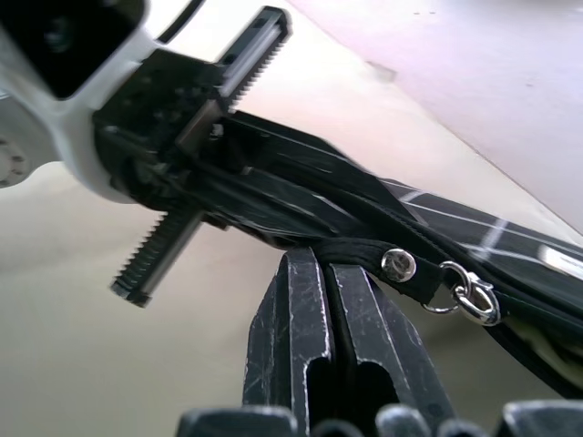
From the camera, how far is the surface at 404,204? Answer: 10.7 cm
From the camera, how far is the surface at 261,323? Answer: 6.7 cm
From the camera, how far is the surface at 271,331? Answer: 6.4 cm
From the camera, how far is the surface at 574,200? Answer: 19.9 cm
